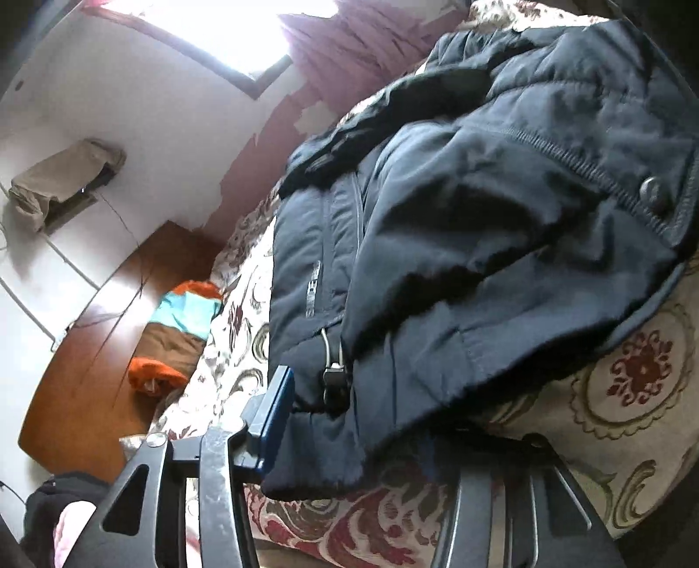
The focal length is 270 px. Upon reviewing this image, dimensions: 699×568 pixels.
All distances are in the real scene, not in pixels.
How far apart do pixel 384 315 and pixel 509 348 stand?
48mm

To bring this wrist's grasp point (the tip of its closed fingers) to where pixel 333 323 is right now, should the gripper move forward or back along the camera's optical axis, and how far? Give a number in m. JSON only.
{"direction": "forward", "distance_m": 0.022}

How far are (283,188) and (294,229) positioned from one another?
0.140 meters

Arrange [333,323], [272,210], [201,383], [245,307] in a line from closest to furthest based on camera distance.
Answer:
[333,323] < [245,307] < [201,383] < [272,210]

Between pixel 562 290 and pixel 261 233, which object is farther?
pixel 261 233

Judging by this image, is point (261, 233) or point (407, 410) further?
point (261, 233)

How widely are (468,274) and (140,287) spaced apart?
4.146ft

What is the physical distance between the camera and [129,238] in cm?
115.0

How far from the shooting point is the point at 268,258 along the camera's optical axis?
0.319m

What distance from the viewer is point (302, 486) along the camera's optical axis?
99 mm

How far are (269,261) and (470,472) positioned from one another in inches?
11.75

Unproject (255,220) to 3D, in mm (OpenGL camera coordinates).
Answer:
(-422, 387, -1184)

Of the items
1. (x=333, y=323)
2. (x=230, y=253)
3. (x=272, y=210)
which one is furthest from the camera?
(x=230, y=253)

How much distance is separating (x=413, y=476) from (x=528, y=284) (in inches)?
3.70

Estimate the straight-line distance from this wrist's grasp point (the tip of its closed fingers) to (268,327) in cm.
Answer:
14.0

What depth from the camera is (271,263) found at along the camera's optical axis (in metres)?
0.305

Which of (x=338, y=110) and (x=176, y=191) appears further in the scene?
(x=176, y=191)

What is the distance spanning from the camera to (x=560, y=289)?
0.069 meters

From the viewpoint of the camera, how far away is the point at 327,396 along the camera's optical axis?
121 mm

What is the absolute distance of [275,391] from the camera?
0.300 ft

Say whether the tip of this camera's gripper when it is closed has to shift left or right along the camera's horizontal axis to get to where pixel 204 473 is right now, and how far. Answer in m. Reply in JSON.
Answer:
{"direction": "left", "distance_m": 0.036}

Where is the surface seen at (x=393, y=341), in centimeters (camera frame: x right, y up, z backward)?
(1.8, -1.4, -9.6)

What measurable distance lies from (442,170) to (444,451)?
109 mm

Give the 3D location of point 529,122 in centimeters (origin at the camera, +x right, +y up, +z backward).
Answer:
(9.8, 9.6, -9.3)

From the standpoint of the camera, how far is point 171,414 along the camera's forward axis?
535mm

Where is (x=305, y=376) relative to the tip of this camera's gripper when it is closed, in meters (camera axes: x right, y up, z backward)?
(-0.021, -0.004, -0.005)

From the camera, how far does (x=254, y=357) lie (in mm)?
245
